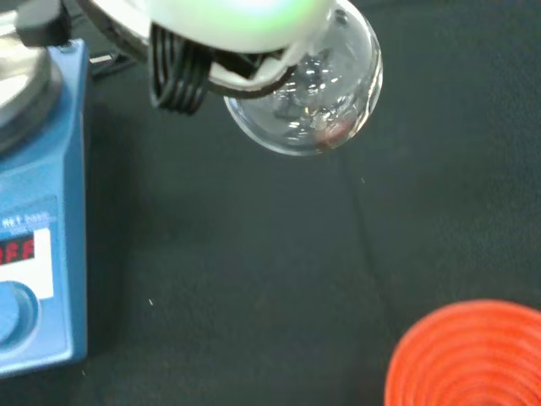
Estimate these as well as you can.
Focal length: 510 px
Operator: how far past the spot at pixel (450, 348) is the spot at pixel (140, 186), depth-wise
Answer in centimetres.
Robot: 14.7 cm.
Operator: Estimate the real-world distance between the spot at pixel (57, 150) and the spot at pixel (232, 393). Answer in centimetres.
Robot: 18.8 cm.
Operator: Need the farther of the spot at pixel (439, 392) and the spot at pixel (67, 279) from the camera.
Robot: The spot at pixel (67, 279).
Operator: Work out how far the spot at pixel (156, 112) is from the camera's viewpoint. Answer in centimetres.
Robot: 44.9 cm.
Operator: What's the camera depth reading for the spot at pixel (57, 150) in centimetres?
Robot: 33.5 cm.
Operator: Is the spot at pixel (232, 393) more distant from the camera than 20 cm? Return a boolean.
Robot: True
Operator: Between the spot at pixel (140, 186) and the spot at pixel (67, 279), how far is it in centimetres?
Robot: 11.5 cm.
